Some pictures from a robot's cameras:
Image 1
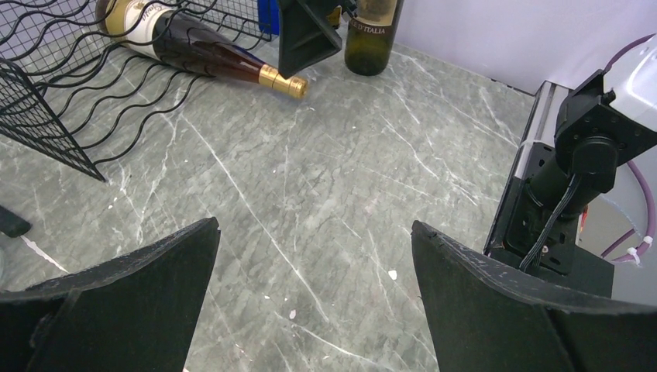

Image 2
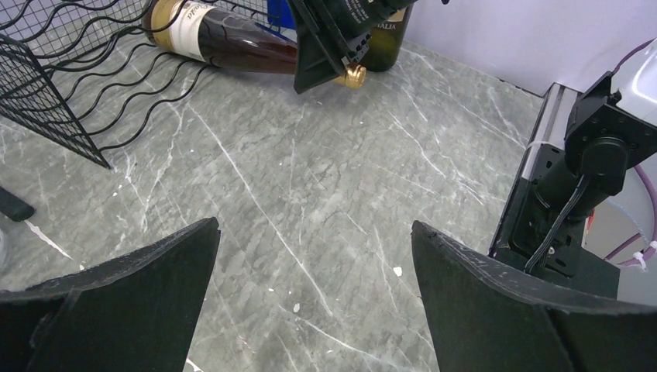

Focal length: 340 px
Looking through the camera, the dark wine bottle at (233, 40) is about 44.5 cm away.
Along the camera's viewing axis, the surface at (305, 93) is 49.0 cm out.
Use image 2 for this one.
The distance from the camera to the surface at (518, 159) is 45.5 cm.
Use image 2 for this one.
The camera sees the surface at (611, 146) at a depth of 29.4 cm.
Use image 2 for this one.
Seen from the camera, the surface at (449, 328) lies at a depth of 10.3 cm.
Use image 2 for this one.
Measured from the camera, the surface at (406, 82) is 53.6 cm away.
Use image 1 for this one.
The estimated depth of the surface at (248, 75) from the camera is 45.9 cm.
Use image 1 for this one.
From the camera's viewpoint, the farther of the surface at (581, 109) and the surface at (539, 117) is the surface at (539, 117).
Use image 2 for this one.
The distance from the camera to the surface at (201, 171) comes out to 38.2 cm.
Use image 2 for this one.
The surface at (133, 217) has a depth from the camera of 33.8 cm.
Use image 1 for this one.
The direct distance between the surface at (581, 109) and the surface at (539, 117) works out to 23.7 cm.
